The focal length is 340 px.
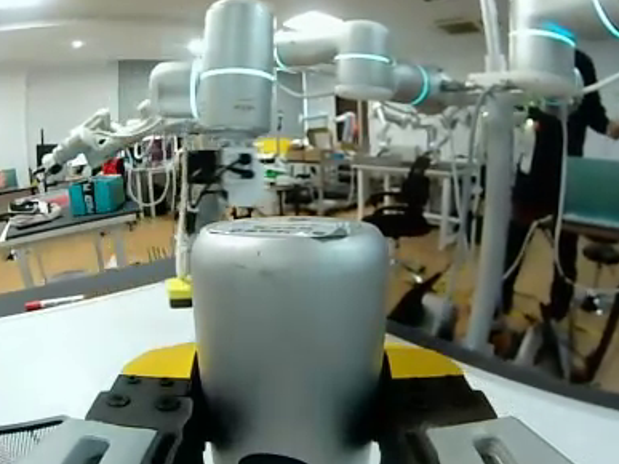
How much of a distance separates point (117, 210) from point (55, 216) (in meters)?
0.336

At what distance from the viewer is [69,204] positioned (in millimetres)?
1480

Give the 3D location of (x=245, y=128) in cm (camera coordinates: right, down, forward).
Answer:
(-7.8, -12.6, 39.6)

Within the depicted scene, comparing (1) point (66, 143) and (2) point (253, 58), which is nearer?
(2) point (253, 58)

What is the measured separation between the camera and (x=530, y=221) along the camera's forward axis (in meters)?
1.028

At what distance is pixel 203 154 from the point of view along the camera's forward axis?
404 millimetres

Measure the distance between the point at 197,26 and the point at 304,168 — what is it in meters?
2.449

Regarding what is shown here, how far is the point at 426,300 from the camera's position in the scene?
1348 millimetres

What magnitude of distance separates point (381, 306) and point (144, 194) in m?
5.069

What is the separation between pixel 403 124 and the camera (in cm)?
374.0

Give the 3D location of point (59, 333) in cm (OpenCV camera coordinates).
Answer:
(-41.0, 18.1, 43.4)

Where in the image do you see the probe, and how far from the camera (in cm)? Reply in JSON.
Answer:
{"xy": [285, 365], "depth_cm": 7.0}

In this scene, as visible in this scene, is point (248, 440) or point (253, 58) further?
point (253, 58)

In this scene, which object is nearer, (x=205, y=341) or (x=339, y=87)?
(x=205, y=341)

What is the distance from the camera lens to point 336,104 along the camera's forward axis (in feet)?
18.734

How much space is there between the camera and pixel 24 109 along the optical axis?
126.90 inches

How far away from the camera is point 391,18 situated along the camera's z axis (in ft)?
11.660

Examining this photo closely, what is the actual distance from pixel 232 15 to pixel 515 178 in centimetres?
96.2
